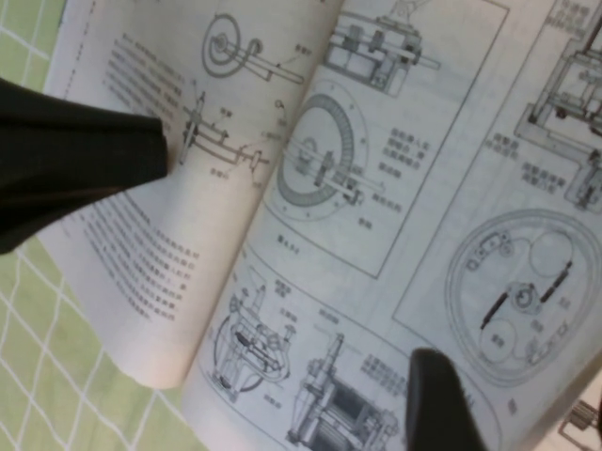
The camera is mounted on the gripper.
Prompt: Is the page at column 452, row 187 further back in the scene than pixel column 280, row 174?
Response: No

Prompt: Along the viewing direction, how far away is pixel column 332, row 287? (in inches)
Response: Approximately 7.6 inches

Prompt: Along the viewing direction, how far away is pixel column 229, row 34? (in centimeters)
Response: Approximately 21.8 centimeters

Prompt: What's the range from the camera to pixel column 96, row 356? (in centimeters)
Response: Approximately 30.4 centimeters

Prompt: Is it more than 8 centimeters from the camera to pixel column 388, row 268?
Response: Yes

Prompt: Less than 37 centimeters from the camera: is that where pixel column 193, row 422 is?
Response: Yes

